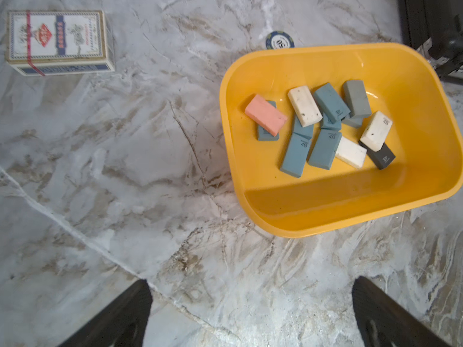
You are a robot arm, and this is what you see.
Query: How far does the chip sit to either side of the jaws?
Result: right: 38mm
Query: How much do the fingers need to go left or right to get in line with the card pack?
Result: left: 200mm
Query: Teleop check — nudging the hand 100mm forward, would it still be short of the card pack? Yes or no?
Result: yes
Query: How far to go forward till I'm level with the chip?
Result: about 260mm
